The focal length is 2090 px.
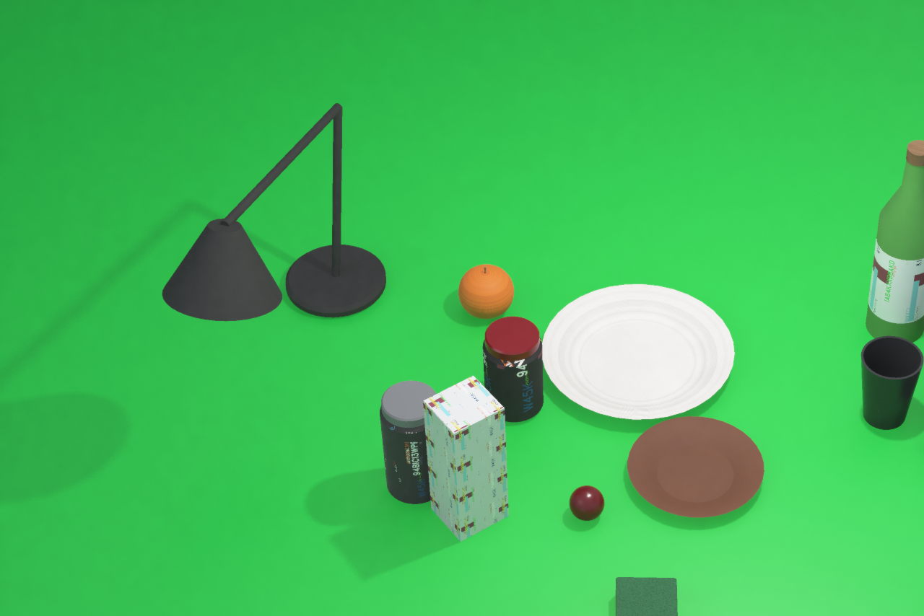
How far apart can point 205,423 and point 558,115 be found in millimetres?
770

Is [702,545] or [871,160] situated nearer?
[702,545]

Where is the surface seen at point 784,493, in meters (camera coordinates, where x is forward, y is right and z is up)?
(2.546, 0.393, -0.226)

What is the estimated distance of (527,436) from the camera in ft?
8.634

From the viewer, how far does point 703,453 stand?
8.509ft

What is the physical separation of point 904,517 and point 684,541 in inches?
10.51

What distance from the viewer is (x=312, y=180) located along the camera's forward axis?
118.66 inches

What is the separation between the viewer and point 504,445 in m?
2.449

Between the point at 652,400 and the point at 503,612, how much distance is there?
1.256 feet

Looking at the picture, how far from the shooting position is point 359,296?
280.6 centimetres

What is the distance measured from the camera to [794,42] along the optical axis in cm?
320.5

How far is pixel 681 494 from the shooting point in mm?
2546

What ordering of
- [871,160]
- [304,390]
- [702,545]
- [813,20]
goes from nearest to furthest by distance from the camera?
[702,545] < [304,390] < [871,160] < [813,20]

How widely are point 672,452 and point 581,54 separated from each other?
838mm

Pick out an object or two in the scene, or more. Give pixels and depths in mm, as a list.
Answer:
- ball (586, 503): 2498 mm
- jar (514, 366): 2574 mm

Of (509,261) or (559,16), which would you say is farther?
(559,16)

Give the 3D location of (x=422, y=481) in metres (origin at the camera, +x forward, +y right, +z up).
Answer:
(2.524, -0.048, -0.210)

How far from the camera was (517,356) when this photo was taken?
256.6cm
